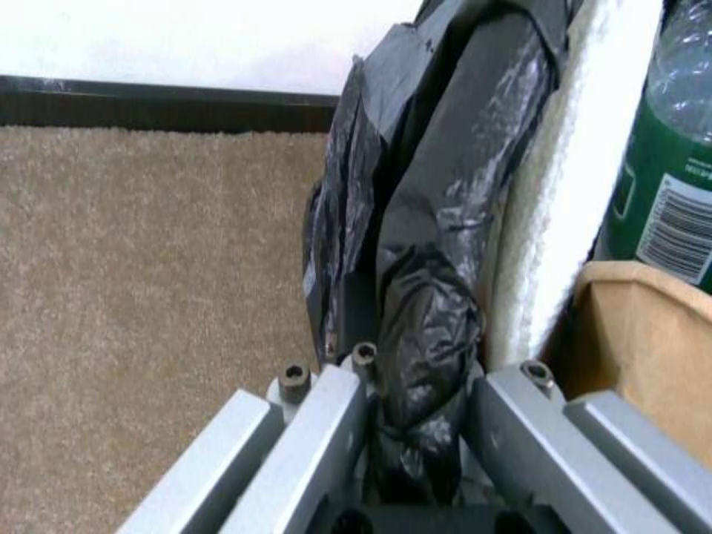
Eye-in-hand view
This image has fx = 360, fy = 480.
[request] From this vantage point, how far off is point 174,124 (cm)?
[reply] 38.8 cm
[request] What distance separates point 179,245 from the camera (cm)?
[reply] 37.7 cm
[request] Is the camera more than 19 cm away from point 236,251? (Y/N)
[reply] Y
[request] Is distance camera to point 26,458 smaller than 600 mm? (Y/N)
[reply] Y
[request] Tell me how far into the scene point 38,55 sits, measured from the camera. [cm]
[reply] 31.4 cm
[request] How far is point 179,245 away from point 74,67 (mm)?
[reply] 150 mm
